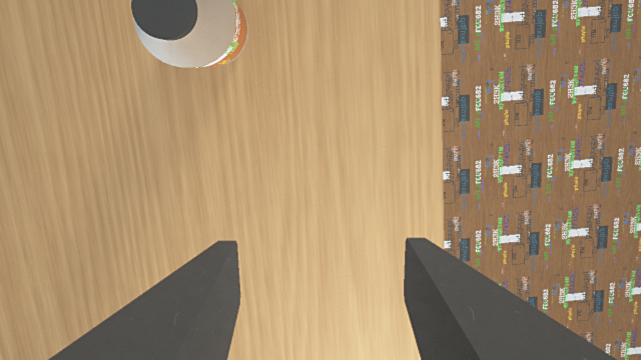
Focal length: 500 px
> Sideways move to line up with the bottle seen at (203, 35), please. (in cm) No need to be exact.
My estimate is 6 cm left.
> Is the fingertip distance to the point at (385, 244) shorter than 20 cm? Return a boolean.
False
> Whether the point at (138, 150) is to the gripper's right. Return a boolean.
False
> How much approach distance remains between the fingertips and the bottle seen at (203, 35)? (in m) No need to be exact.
Something like 0.18 m.
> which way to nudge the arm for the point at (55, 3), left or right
Easy: left.
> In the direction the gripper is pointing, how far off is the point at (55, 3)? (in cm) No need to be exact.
That'd be 31 cm.
